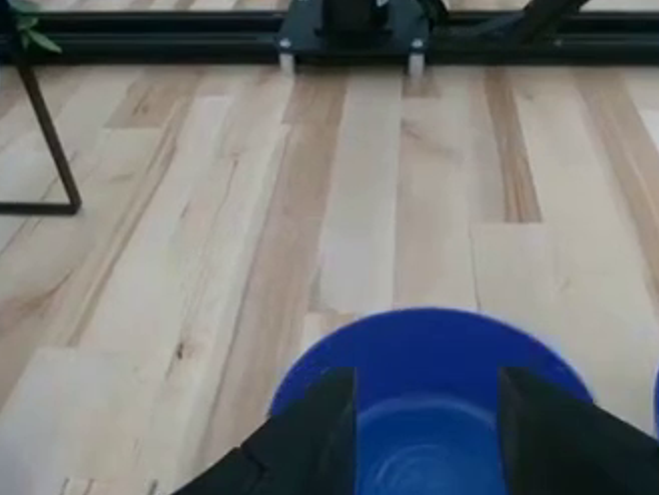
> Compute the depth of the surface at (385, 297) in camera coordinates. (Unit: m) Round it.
0.34 metres
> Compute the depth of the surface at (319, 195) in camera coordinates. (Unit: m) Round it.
0.42 metres
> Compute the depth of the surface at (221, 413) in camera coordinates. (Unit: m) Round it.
0.29 metres
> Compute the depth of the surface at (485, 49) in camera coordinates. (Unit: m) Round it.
0.54 metres
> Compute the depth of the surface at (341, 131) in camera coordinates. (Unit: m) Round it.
0.48 metres
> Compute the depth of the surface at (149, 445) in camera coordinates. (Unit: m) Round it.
0.28 metres
